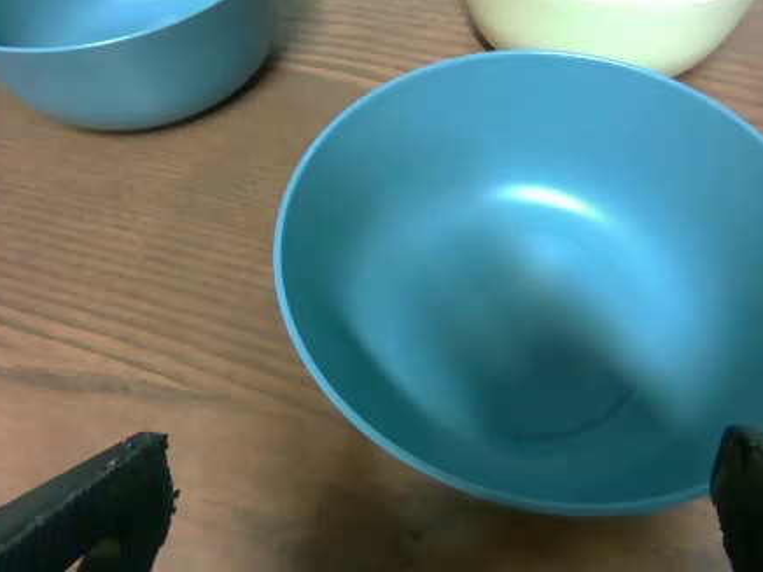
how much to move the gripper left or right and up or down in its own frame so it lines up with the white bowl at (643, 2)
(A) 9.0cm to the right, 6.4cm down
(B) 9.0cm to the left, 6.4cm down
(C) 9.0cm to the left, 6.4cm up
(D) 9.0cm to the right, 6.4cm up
D
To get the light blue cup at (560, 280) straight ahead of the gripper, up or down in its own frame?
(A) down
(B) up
A
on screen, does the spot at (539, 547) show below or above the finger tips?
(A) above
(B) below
B
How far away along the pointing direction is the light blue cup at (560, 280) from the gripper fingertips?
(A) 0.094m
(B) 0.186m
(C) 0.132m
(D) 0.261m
C
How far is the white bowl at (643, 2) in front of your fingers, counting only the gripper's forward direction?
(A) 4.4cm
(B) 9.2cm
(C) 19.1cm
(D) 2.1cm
C
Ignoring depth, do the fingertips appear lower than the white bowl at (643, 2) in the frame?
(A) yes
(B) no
A
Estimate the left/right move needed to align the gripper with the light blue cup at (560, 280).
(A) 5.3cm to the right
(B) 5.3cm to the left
A
